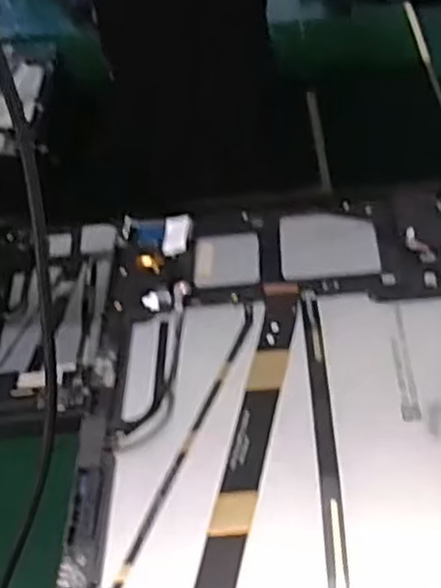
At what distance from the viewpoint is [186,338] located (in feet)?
0.947

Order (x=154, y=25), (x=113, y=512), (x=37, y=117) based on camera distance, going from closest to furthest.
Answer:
(x=113, y=512), (x=154, y=25), (x=37, y=117)

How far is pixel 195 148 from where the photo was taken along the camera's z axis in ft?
2.549

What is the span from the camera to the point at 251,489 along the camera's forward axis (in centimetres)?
23.2

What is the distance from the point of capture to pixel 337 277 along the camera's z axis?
11.85 inches

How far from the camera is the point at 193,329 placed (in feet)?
0.957

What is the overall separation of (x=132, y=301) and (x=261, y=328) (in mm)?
57

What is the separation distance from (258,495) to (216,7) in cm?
59.5

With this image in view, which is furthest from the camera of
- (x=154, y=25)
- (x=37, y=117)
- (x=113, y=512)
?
(x=37, y=117)

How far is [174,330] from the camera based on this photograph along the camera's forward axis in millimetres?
293

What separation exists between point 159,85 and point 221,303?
0.496 metres

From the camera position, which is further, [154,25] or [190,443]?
[154,25]

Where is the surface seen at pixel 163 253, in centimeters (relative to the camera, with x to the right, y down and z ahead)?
(-2.4, -1.6, 32.7)

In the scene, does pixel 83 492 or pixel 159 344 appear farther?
pixel 159 344

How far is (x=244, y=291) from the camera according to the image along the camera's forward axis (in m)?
0.302

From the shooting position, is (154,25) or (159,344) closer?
(159,344)

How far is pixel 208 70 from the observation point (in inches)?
29.59

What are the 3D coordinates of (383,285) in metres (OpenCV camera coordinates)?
(0.067, -0.002, 0.294)

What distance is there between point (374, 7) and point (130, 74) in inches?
19.50

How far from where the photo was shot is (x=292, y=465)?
23.7cm

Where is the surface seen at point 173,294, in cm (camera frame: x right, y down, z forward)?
(-1.9, 0.2, 30.0)

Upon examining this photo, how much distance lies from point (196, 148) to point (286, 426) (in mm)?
564

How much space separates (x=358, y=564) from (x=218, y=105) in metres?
0.620
